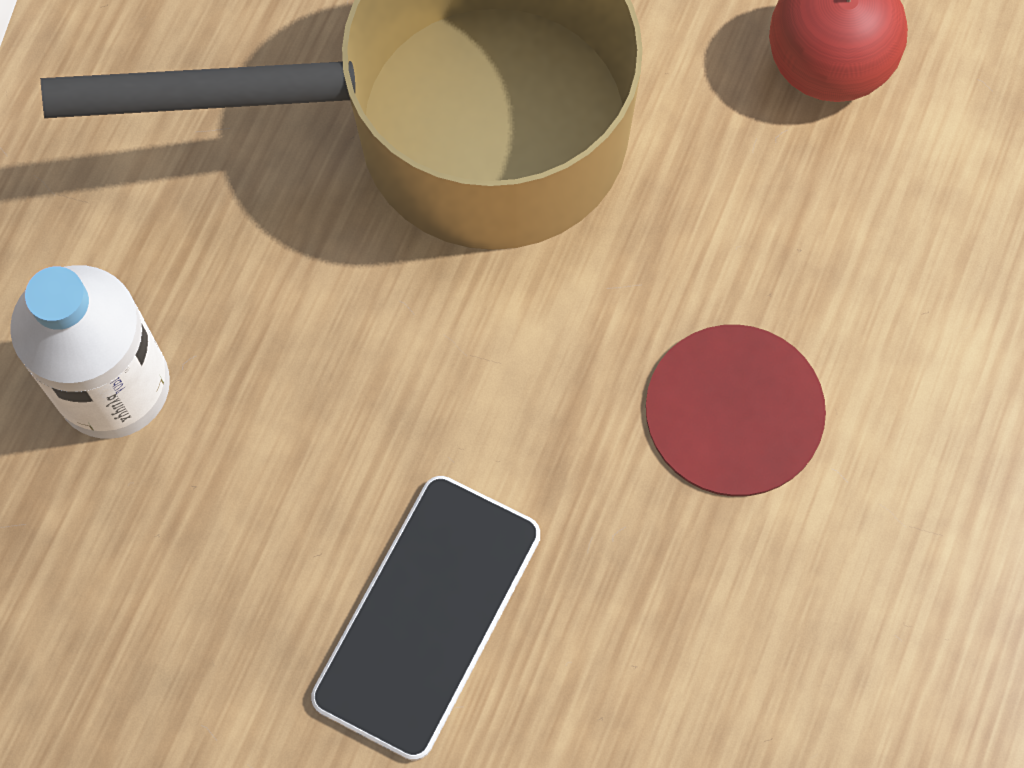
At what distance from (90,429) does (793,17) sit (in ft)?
1.553

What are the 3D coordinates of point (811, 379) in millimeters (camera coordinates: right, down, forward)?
(174, -3, 1085)

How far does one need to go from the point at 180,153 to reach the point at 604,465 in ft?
1.064

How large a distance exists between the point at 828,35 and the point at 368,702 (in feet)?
1.522

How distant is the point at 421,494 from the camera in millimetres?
1060

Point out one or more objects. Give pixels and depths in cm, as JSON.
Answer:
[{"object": "phone", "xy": [426, 618], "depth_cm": 103.6}, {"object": "coaster", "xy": [735, 410], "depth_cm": 108.0}]

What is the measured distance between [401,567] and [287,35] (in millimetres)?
351

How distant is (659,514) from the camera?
106.4cm

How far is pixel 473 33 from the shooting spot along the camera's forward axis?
116.1 centimetres

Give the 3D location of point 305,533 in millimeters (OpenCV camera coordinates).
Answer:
(-117, 85, 1061)

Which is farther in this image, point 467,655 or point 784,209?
point 784,209

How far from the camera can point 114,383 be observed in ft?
3.305

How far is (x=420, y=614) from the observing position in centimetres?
103.7

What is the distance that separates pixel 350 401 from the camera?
1.087m

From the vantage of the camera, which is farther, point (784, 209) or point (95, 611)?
point (784, 209)

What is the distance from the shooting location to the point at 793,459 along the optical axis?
3.509 feet

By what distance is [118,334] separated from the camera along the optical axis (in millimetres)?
987
